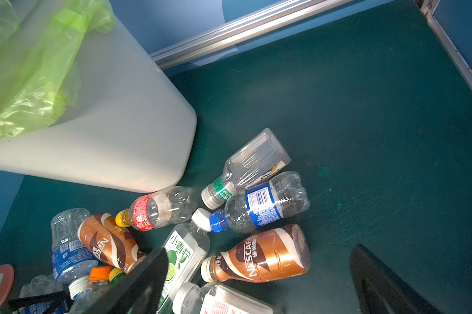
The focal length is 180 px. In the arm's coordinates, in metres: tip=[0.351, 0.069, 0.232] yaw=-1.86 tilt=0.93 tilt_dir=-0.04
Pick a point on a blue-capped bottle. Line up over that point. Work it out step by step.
Blue-capped bottle: at (276, 200)
Spot straight below the gripper: (290, 246)
Error right in the picture ≈ -0.016 m
Error up in the picture ≈ 0.055 m
Picture right, in the arm's axes = (cos(yaw), sin(yaw)) = (cos(-1.86), sin(-1.86)) = (-0.285, -0.958)
Picture up, in the arm's axes = (-sin(yaw), cos(yaw)) = (0.958, -0.285)
Move = error right * picture right + error up * picture up = -0.016 * (-0.285, -0.958) + 0.055 * (0.958, -0.285) = (0.057, 0.000) m
Goal = tip + move = (0.351, 0.069) + (0.057, 0.000) = (0.408, 0.069) m
Distance to move = sqrt(0.057^2 + 0.000^2) = 0.057 m
Lined up to begin with (within 0.02 m)? 0.057 >= 0.02, so no
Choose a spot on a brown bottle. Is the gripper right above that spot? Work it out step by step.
Brown bottle: at (271, 256)
Spot straight below the gripper: (290, 246)
Error right in the picture ≈ -0.026 m
Error up in the picture ≈ -0.011 m
Picture right, in the arm's axes = (cos(yaw), sin(yaw)) = (cos(-1.86), sin(-1.86)) = (-0.285, -0.958)
Picture up, in the arm's axes = (-sin(yaw), cos(yaw)) = (0.958, -0.285)
Move = error right * picture right + error up * picture up = -0.026 * (-0.285, -0.958) + (-0.011) * (0.958, -0.285) = (-0.003, 0.028) m
Goal = tip + move = (0.351, 0.069) + (-0.003, 0.028) = (0.348, 0.097) m
Distance to move = sqrt((-0.003)^2 + 0.028^2) = 0.028 m
Lined up (within 0.02 m)? 0.028 >= 0.02, so no
